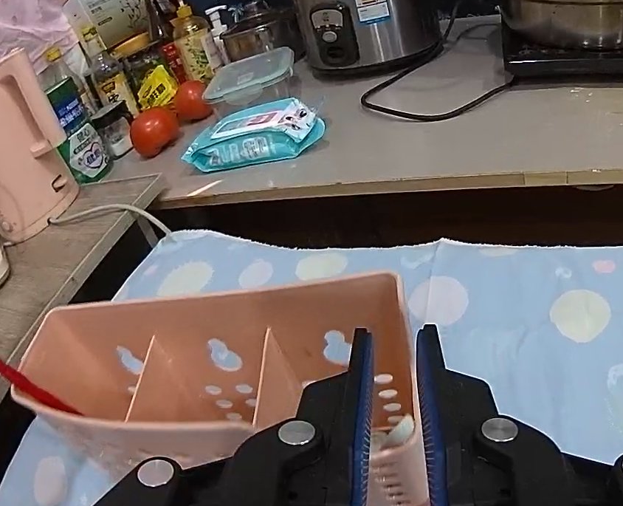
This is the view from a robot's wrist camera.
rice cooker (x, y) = x=362, y=0
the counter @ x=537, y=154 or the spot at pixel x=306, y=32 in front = the counter @ x=537, y=154
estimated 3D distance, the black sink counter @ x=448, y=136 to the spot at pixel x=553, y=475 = not in this picture
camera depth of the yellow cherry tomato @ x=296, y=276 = not in view
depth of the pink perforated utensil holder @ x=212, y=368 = 228 millimeters
